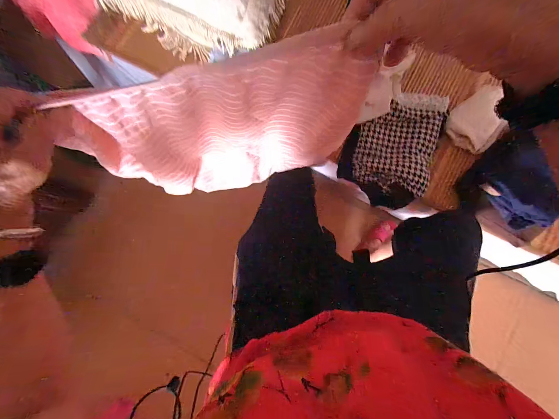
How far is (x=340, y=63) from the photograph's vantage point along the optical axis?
0.627 feet

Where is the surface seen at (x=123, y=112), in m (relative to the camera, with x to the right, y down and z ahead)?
(-0.143, -0.089, 0.226)

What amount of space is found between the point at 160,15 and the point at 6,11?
18.25 inches

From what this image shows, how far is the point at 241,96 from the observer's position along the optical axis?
8.82 inches

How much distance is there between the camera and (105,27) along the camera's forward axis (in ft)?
2.141

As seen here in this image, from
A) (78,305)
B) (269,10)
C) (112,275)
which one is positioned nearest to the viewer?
(78,305)

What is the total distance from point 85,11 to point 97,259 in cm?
71.8

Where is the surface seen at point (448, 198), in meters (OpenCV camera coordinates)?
(0.416, -0.028, 0.613)

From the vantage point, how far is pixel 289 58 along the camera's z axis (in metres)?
0.196

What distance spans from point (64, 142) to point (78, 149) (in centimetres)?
2.0

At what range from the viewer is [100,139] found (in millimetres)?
292

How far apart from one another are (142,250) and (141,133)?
0.214 metres

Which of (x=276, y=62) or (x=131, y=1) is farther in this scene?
(x=131, y=1)

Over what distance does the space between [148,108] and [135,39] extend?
63.9cm

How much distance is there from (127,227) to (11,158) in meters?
0.189

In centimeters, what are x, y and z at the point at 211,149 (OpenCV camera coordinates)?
(-10.3, -9.1, 37.7)

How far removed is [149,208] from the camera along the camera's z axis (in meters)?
0.399

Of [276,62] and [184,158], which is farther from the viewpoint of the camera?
[184,158]

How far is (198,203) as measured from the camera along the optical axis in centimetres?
47.5

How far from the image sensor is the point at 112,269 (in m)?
0.349

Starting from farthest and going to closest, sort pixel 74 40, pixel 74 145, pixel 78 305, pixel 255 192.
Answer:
1. pixel 74 40
2. pixel 255 192
3. pixel 78 305
4. pixel 74 145

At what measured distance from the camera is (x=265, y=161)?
16.08 inches

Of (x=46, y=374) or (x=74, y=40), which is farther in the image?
(x=74, y=40)
